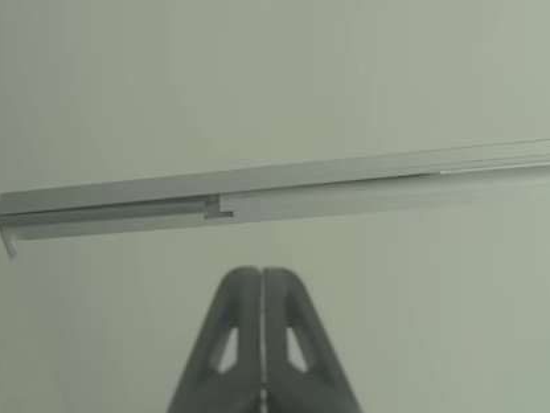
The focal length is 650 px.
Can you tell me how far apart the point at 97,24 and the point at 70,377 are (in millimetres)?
485

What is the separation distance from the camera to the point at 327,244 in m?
0.812

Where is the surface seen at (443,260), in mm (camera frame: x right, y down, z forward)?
(219, 70, 837)

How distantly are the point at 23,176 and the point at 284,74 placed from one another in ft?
1.036

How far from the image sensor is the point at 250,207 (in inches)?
30.72

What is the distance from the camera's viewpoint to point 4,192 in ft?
2.415

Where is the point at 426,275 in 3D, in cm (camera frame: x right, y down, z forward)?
(20.0, 9.2, 84.7)

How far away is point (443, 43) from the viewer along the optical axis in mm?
698

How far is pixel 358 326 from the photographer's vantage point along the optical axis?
0.877m

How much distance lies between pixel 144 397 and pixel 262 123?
442mm

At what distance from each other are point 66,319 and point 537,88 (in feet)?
2.103

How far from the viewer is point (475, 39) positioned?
0.698 meters

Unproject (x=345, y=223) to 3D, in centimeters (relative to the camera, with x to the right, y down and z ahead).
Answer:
(8.8, 2.1, 80.1)

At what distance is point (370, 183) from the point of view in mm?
781

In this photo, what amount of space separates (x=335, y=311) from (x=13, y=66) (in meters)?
0.489

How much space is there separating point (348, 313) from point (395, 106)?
0.291 metres

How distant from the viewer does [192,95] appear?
702 mm

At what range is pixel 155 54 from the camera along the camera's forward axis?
2.222 feet
